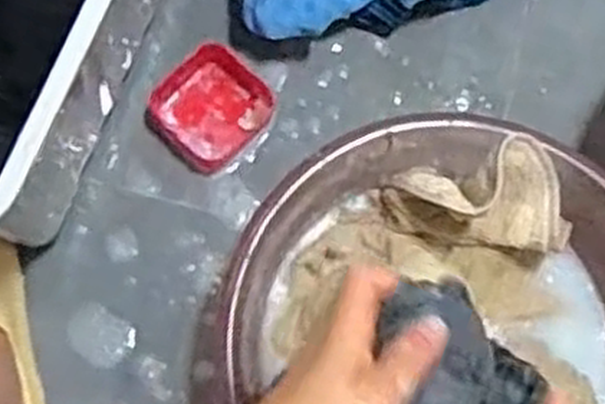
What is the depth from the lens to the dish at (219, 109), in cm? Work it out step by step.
Opposite edges: (170, 150), (251, 69)
Actual span parallel to the image plane ≈ 10.4 cm
Span in the image = √((251 - 170)² + (150 - 69)²) = 115 px
Focal length ≈ 960 px
Distance = focal length × actual span / span in the image = 960 × 10.4 / 115 = 86.8 cm
